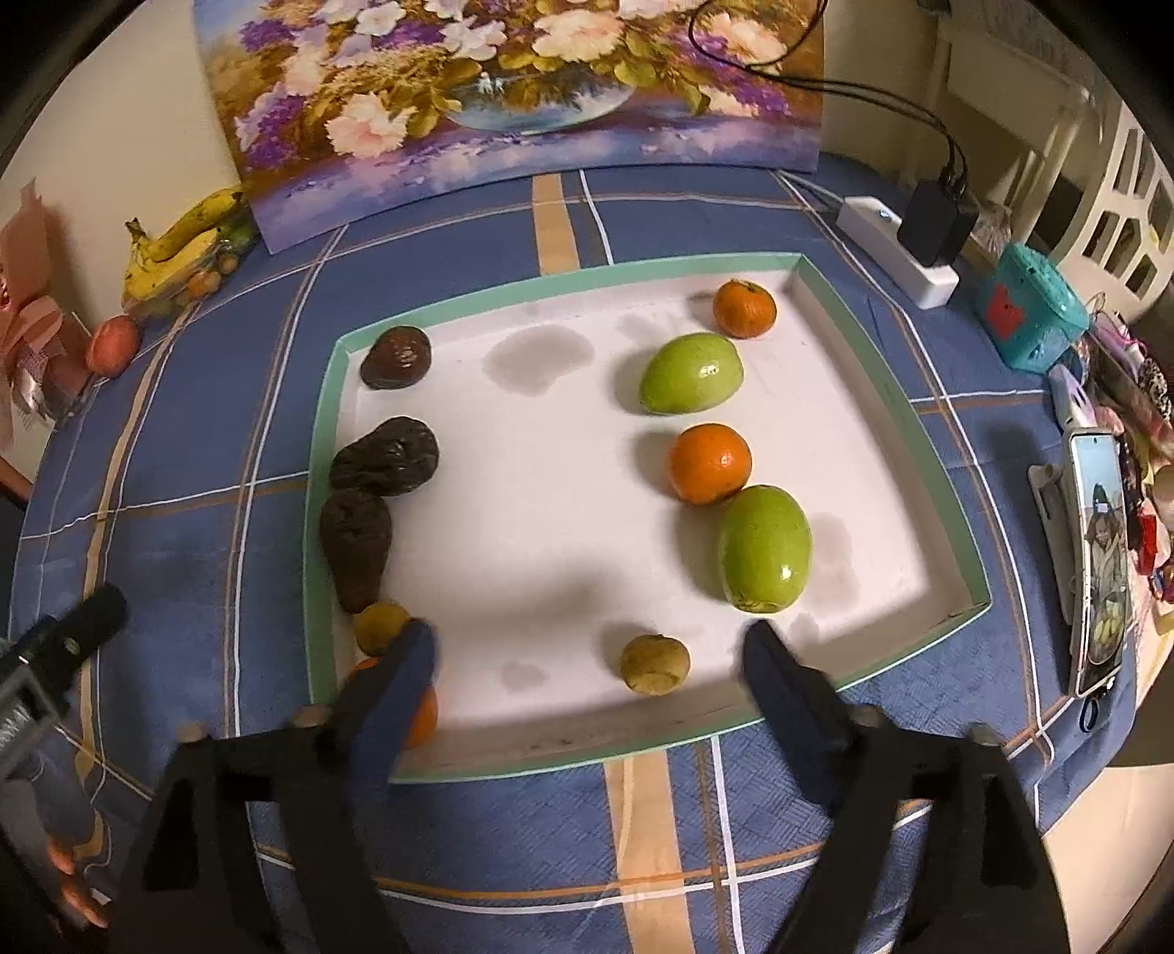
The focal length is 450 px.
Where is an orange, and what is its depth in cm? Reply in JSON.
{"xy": [711, 461], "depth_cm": 17.1}
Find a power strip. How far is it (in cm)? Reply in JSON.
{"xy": [866, 220], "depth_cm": 25.9}
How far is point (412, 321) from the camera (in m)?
0.227
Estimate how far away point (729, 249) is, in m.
0.268
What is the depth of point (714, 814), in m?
0.143
